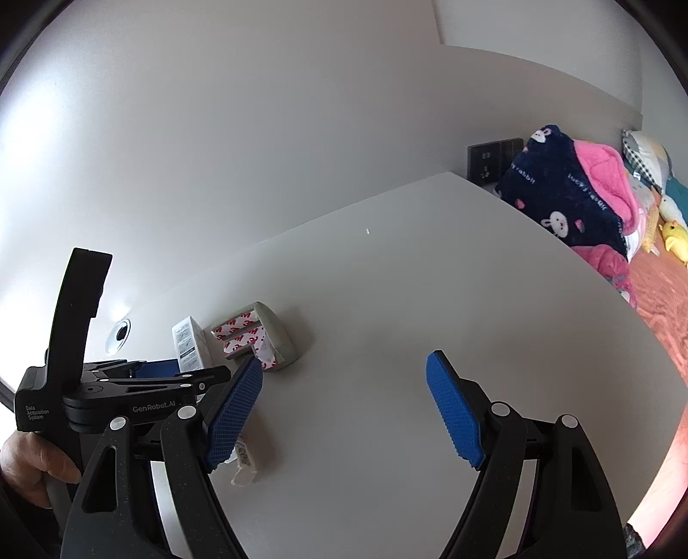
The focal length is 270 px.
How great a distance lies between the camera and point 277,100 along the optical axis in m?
0.231

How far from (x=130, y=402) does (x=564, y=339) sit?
31.3 centimetres

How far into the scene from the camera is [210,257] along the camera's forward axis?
32.4 cm

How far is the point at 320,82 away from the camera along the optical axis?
0.233 m

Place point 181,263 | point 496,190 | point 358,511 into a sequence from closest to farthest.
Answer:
point 358,511 → point 181,263 → point 496,190

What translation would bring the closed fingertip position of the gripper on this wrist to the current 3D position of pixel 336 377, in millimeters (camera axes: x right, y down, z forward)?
(-7, 32, 69)

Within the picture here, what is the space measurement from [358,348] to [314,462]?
0.098 m

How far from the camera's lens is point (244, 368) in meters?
0.099

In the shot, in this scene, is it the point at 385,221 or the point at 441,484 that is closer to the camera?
the point at 441,484

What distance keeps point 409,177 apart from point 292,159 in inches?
7.14

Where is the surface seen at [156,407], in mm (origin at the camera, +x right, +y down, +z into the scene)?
(-104, 65, 108)

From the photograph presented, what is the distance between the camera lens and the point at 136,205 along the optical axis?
232 millimetres

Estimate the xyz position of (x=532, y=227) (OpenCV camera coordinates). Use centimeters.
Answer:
(23.6, -7.8, 26.3)

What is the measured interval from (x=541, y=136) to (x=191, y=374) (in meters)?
0.575

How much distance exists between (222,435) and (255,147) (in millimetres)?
289

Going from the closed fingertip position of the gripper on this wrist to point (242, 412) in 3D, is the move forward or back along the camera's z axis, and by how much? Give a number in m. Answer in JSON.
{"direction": "back", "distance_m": 0.041}

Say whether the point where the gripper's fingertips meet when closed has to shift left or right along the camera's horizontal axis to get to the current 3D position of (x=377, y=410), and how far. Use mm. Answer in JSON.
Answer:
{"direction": "right", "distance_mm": 23}

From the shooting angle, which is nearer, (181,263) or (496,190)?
(181,263)

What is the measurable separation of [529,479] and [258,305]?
0.255 meters

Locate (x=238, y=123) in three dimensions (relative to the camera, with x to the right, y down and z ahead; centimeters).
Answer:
(-11.5, -18.2, 23.1)

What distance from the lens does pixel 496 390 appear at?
0.161m

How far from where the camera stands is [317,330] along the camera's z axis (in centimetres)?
23.1

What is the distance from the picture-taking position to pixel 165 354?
246mm

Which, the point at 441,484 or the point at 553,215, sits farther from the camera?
the point at 553,215

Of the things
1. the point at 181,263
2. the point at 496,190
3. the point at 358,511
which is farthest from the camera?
the point at 496,190

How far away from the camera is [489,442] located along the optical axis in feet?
0.203

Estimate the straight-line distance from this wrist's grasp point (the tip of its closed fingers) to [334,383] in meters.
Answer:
0.076
